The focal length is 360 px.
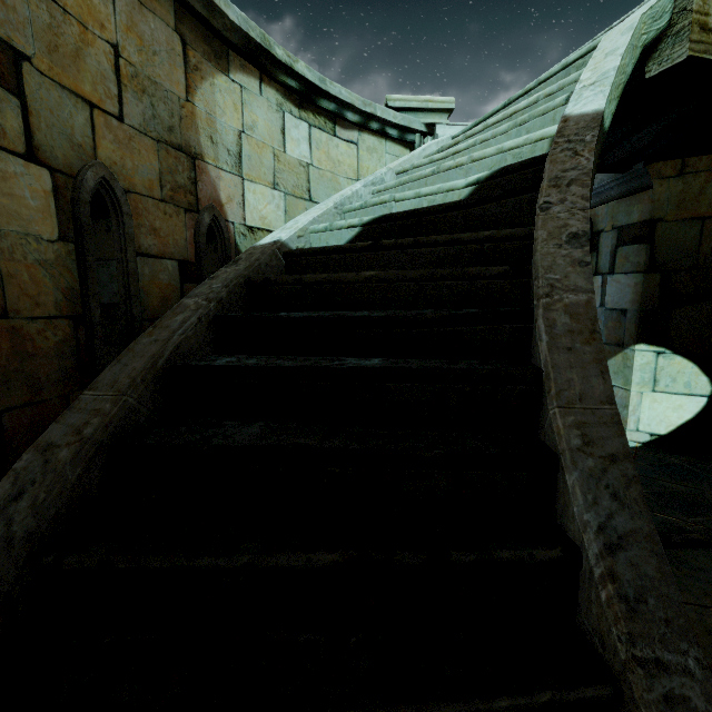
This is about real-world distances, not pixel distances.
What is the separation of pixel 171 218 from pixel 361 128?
287 cm

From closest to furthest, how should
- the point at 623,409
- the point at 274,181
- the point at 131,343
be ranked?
the point at 131,343, the point at 274,181, the point at 623,409

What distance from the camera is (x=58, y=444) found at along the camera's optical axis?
155 centimetres

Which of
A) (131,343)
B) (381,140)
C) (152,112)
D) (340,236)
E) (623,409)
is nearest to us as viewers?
(131,343)

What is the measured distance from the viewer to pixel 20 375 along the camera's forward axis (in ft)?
5.49

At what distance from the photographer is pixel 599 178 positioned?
589cm

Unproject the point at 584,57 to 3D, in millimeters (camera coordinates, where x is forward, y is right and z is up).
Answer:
(3023, 1942, 2537)

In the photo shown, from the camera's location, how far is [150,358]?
6.48 ft

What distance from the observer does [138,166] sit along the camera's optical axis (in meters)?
2.35

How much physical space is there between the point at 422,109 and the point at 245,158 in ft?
8.99

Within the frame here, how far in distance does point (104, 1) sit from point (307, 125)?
2.05 m

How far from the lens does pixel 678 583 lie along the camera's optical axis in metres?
2.76

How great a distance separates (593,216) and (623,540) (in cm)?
669

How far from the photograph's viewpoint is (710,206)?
16.1 feet

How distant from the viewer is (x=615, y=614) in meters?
1.17

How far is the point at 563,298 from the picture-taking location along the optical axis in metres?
1.78

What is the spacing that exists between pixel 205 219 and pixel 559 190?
99.9 inches

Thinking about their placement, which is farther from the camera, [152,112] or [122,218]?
[152,112]

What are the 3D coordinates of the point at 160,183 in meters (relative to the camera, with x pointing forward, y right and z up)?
(2.53, -1.39, 1.23)

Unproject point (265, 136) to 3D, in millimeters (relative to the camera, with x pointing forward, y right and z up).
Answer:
(3424, -872, 2113)

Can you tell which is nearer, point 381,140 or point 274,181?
point 274,181

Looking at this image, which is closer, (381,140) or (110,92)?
(110,92)

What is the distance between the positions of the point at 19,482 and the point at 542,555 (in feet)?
6.70
